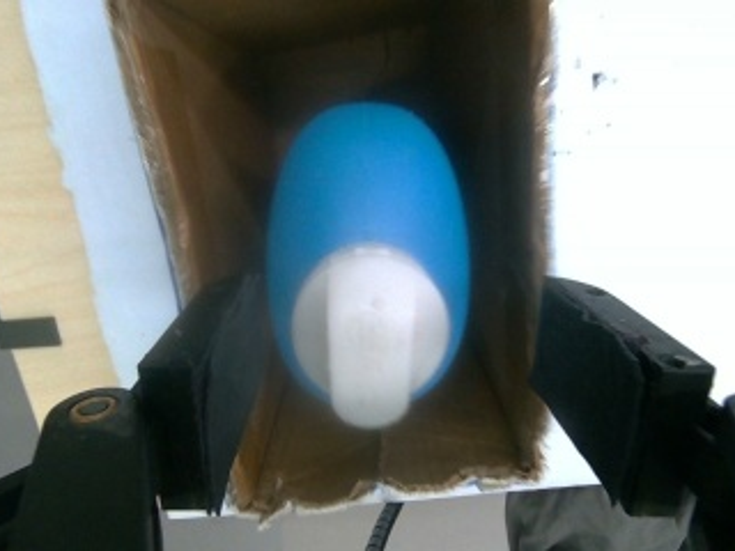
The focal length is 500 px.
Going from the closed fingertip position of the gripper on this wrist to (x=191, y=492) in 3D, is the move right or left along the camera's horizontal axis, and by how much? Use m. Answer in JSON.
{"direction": "left", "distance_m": 0.031}

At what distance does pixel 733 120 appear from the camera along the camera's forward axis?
277 mm

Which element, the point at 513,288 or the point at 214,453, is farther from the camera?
the point at 513,288

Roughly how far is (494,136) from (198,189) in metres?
0.09

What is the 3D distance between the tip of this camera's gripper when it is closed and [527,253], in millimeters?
43

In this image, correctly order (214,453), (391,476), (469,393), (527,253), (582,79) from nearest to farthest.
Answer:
(214,453)
(527,253)
(391,476)
(469,393)
(582,79)

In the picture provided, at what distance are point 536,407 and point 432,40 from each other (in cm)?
19.0

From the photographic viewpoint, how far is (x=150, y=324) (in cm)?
31.8

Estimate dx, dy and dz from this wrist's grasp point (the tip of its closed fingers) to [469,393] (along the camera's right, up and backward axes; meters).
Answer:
(0.031, -0.035, -0.065)

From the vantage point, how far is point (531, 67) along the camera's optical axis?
11.8 centimetres

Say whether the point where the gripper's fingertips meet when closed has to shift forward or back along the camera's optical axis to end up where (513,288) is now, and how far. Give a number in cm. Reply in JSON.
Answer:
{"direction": "forward", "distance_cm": 3.1}

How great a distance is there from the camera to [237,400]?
8.4 centimetres

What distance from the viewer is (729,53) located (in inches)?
10.53

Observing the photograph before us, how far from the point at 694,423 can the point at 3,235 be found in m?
0.37

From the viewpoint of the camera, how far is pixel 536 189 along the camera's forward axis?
0.410ft

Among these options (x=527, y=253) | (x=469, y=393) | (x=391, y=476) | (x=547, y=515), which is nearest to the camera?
(x=527, y=253)

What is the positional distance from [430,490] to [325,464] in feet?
0.11

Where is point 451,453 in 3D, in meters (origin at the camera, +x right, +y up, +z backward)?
(0.026, -0.057, -0.159)

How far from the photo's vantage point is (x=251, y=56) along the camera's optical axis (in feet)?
0.78

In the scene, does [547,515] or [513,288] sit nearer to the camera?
[513,288]

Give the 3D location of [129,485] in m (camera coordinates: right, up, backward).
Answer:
(-0.026, -0.023, -0.054)

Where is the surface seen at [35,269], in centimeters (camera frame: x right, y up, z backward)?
(-21.6, 0.4, -31.5)

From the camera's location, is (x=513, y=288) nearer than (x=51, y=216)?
Yes

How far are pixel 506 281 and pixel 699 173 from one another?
0.673 feet

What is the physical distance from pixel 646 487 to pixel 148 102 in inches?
5.07

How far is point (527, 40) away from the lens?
117 millimetres

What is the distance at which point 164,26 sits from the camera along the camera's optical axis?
133 mm
